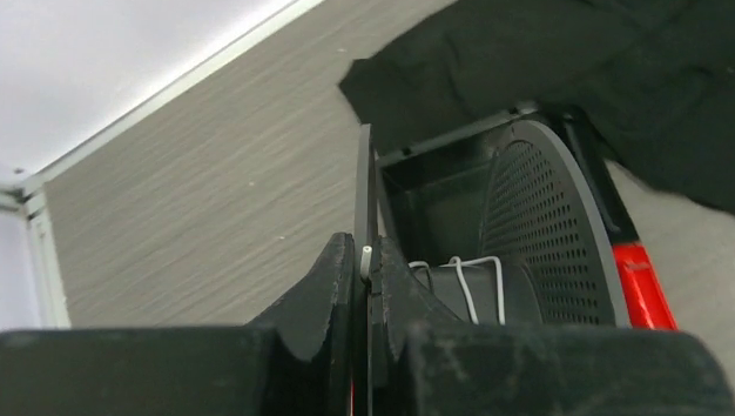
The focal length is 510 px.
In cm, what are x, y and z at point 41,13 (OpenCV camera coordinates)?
(-31.8, -19.0, 48.2)

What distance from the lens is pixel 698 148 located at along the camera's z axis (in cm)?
39.8

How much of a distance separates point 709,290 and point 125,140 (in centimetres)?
62.5

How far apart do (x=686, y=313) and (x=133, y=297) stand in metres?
0.534

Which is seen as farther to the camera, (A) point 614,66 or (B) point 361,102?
(B) point 361,102

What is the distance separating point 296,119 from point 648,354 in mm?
530

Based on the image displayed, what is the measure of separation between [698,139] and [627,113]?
5.6 cm

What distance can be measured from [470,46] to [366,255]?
0.400 metres

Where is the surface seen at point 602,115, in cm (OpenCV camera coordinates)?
(19.6, -7.7, 41.6)

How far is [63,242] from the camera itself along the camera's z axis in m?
0.616

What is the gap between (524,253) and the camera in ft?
0.626

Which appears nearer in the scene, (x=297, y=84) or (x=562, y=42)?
(x=562, y=42)

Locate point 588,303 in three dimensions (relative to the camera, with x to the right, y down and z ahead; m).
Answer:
(0.061, 0.026, 0.141)

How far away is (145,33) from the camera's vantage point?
0.550m

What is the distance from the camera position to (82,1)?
48.9 cm

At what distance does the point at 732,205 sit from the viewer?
388mm

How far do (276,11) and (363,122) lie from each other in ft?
0.640

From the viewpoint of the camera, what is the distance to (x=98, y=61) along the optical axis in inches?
22.01

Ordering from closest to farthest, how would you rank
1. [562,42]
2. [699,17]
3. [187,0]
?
[699,17]
[562,42]
[187,0]

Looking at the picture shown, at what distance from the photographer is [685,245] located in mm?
400

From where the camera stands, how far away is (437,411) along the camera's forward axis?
0.031m

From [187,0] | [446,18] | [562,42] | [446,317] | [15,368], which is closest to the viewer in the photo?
[15,368]

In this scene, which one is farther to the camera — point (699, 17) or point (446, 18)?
point (446, 18)
